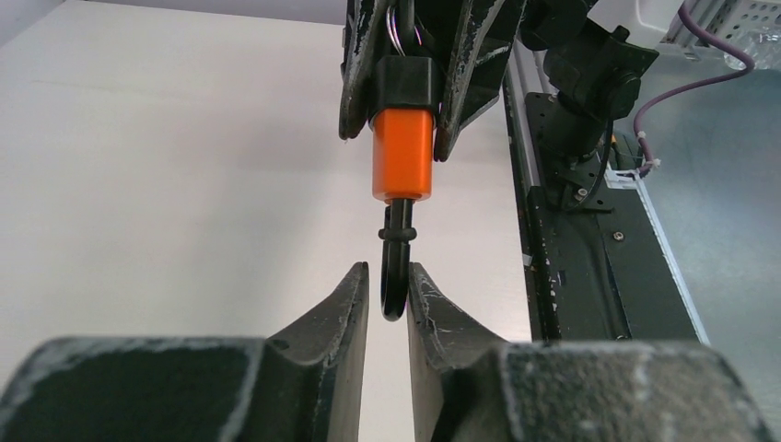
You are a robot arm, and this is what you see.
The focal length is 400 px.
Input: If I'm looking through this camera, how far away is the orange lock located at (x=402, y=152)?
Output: ~0.121 m
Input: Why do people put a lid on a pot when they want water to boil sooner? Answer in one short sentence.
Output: A lid traps heat and steam, so the water heats up faster.
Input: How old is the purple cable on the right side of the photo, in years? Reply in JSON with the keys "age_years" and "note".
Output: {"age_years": null, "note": "The photo can't show how old the cable is."}
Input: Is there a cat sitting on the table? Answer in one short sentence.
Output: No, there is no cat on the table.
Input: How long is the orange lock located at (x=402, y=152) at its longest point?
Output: ~0.027 m
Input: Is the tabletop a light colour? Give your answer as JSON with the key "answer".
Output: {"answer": "yes"}
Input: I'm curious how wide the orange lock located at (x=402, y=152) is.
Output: ~0.018 m
